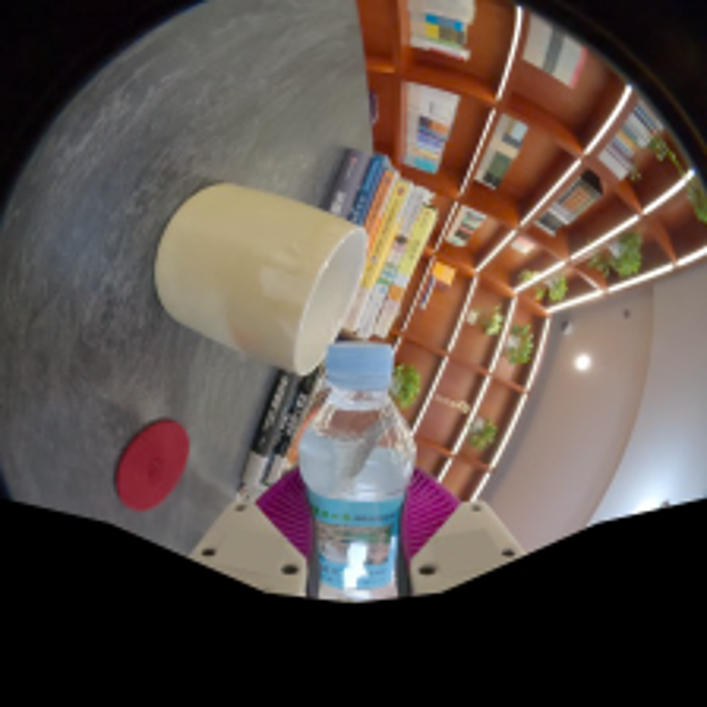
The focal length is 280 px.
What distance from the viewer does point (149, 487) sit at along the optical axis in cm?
14.2

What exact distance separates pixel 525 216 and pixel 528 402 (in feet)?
5.368

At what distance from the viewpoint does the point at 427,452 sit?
2321 mm

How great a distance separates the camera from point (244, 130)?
4.07 inches

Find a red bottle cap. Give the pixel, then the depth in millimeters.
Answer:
(159, 462), 151 millimeters

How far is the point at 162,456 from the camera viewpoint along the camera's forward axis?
154mm

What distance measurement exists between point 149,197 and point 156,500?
0.214m

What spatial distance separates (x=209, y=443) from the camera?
0.233m

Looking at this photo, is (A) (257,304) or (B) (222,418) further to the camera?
(B) (222,418)

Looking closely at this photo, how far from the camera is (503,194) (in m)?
1.355

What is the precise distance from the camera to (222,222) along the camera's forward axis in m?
0.095

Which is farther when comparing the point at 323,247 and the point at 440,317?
the point at 440,317

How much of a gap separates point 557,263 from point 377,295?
1.827 m

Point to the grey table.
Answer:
(127, 222)

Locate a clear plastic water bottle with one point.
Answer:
[358, 475]

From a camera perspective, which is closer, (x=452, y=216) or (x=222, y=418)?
(x=222, y=418)

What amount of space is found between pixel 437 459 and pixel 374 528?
8.193 ft

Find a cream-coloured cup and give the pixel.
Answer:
(263, 273)

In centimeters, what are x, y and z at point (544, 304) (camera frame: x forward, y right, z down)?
(212.6, 178.6, -44.8)

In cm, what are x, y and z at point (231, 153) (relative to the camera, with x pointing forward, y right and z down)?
(10.8, -6.7, -10.8)

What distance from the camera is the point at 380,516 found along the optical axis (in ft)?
0.321
